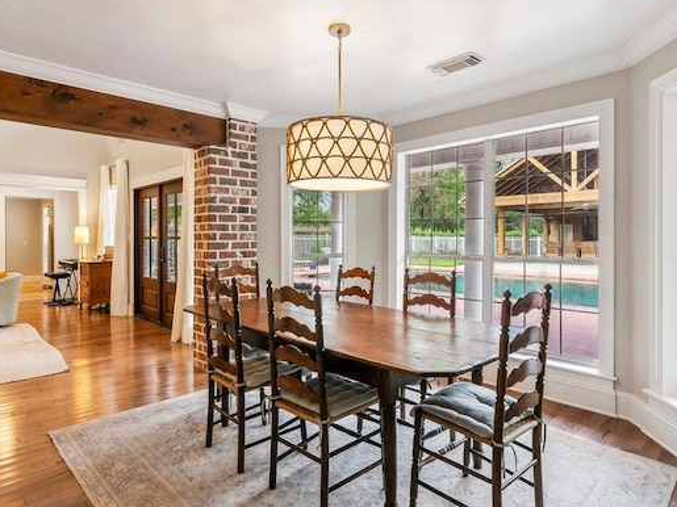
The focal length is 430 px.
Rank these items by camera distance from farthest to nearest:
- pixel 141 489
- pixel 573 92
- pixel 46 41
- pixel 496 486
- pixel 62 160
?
1. pixel 62 160
2. pixel 573 92
3. pixel 46 41
4. pixel 141 489
5. pixel 496 486

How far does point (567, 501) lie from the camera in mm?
2131

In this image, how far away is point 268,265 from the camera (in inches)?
176

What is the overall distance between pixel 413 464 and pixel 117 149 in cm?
772

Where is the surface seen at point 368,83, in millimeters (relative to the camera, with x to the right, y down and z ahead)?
(245, -1379, 3438)

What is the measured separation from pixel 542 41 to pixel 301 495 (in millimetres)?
2988

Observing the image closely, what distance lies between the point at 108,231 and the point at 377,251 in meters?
5.96

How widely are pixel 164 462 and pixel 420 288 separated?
2.79 metres

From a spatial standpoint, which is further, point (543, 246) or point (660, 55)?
point (543, 246)

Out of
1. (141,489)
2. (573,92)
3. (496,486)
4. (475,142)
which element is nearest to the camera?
(496,486)

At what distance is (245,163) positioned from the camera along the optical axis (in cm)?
421

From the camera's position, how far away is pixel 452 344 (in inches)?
83.4

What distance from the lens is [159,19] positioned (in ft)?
7.81

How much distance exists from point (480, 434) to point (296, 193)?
10.8 ft

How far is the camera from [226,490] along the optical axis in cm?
222

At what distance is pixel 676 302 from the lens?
268cm

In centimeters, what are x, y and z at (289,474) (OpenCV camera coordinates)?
(-26, 120, 237)

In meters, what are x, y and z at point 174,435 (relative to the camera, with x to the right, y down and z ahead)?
(-1.06, 1.17, 2.81)

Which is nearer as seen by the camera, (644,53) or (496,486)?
(496,486)

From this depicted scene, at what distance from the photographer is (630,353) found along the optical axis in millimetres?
2981

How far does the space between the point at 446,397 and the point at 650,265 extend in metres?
1.69

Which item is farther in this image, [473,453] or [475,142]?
[475,142]

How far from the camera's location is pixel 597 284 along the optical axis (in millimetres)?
3197
